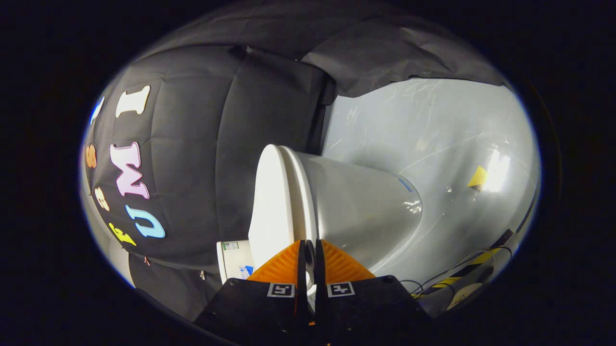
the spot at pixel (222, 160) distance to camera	27.9 inches
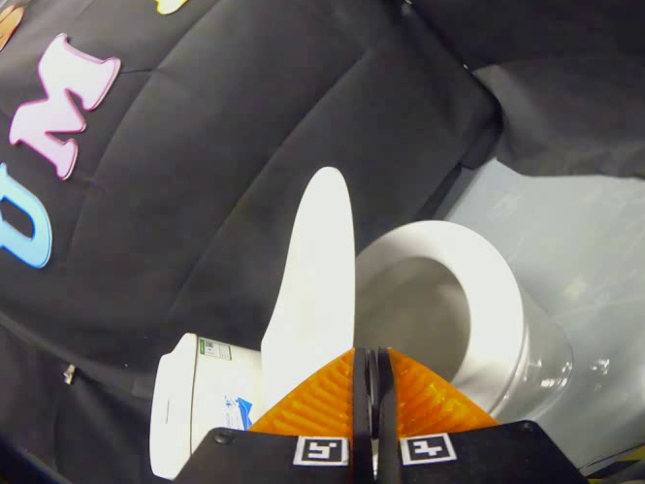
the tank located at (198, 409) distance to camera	17.1 inches
